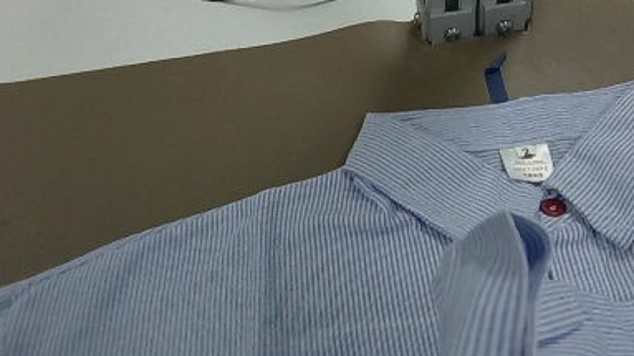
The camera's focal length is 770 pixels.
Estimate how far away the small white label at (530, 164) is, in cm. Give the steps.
Real size ~ 2.5 cm
Edge pixels: (505, 167), (551, 162)
Size in the image = sqrt((551 - 505)**2 + (167 - 162)**2) = 46 px
Depth = focal length * real size / size in the image = 770 * 2.5 / 46 = 41.8 cm
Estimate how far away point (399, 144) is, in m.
0.42
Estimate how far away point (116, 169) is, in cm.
42.7
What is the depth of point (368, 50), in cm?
47.7
